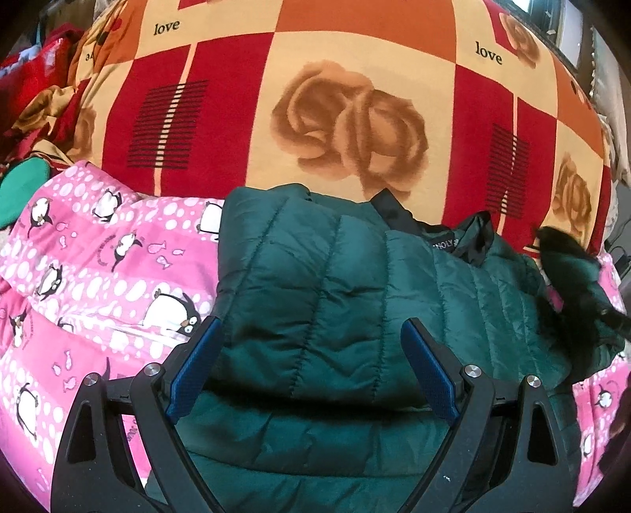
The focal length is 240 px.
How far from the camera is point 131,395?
0.176ft

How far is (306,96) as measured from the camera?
0.830 ft

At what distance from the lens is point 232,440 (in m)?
0.101

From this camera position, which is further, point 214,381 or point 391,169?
point 391,169

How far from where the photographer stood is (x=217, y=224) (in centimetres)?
25.5

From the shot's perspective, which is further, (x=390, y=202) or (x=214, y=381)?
(x=390, y=202)

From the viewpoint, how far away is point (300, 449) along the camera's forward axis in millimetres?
105

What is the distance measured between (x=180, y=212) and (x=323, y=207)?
165mm

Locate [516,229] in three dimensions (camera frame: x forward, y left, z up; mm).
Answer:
(300, -340, 50)

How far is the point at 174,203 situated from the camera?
25.5cm

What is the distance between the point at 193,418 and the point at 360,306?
0.415ft

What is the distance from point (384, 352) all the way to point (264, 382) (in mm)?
73

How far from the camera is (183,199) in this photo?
0.871ft

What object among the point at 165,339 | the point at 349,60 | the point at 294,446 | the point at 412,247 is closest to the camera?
the point at 294,446

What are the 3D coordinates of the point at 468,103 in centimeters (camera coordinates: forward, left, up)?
(24.2, -22.3, 22.2)

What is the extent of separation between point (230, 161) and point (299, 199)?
126 millimetres

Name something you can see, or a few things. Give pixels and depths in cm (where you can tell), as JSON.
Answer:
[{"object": "black collar label", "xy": [446, 241], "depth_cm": 25.8}, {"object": "pink penguin blanket", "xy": [79, 276]}]

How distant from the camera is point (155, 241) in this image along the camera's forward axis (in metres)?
0.218
